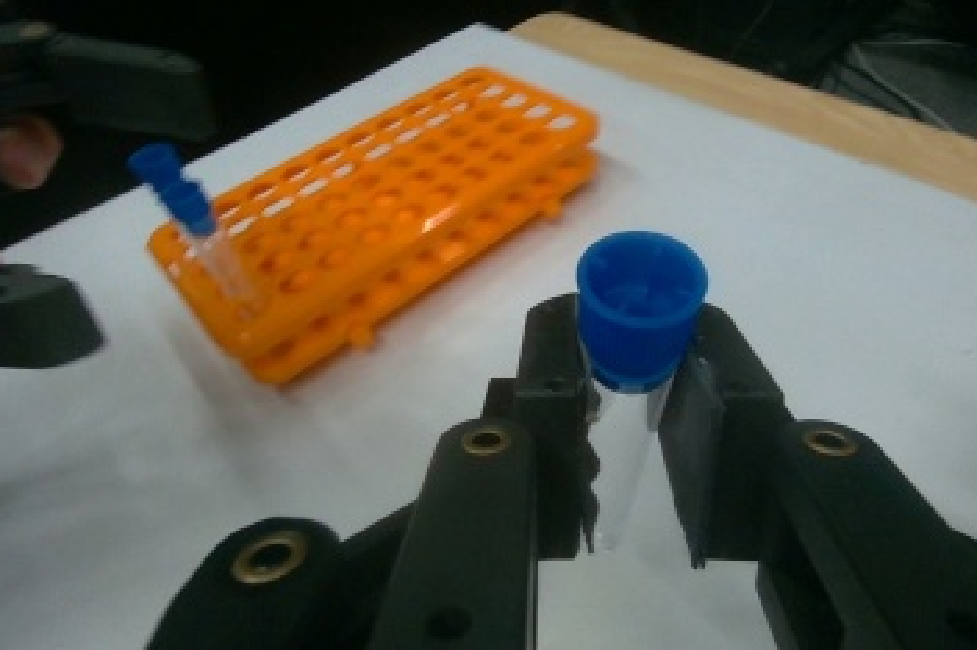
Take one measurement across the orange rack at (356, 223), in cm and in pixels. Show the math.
Physical size ≈ 23.8 cm
Opposite edges: (200, 320), (587, 115)
Apparent size = √((587 − 200)² + (320 − 115)²) = 438 px
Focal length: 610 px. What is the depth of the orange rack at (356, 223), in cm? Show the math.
Depth = focal length × physical size ÷ apparent size = 610 × 23.8 ÷ 438 = 33.1 cm
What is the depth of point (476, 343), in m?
0.32
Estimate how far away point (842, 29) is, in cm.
165.0
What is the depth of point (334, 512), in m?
0.26
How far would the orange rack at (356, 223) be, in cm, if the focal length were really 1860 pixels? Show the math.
Depth = focal length × physical size ÷ apparent size = 1860 × 23.8 ÷ 438 = 101.1 cm
